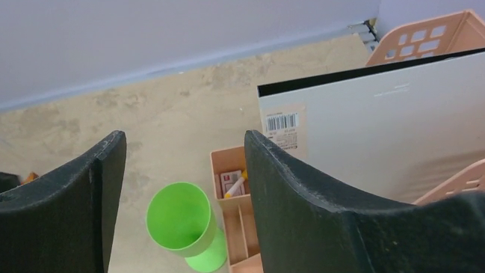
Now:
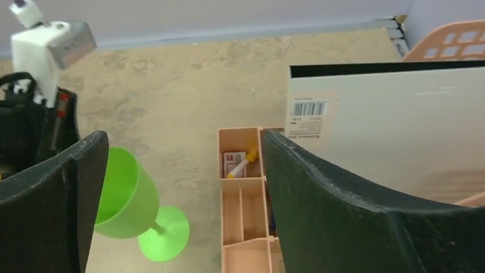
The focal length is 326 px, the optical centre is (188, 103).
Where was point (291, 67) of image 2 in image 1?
[258, 87]
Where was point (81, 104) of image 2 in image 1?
[79, 145]
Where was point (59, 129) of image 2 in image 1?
hidden
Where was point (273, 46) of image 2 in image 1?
[255, 65]
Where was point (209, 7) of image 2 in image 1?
[189, 36]
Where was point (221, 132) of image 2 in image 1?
[214, 154]
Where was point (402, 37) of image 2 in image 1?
[374, 39]
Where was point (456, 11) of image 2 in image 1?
[417, 10]
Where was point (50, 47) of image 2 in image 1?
moved
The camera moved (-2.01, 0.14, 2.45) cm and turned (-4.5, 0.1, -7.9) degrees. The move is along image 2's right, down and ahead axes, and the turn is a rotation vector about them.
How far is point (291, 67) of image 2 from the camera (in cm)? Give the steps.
In image 1: (258, 87)
Lens distortion: small
Corrected for the turn = (258, 87) rotated by (4.5, -0.1, 7.9) degrees = (261, 71)
Parallax in x = 261 - 291 = -30 px
Pixels from centre = 261 - 188 = 73 px
Depth = (focal length × move right - pixels from centre × move ahead) / parallax = (326 × (-2.01) - 73 × 2.45) / (-30) = (-655.26 - 178.85) / (-30) = -834.11 / (-30) = 27.8 cm
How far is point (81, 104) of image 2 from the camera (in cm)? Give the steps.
In image 1: (79, 145)
Lens distortion: small
Corrected for the turn = (79, 145) rotated by (4.5, -0.1, 7.9) degrees = (76, 104)
Parallax in x = 76 - 81 = -5 px, too small to triangulate
Depth ≈ 70.1 cm
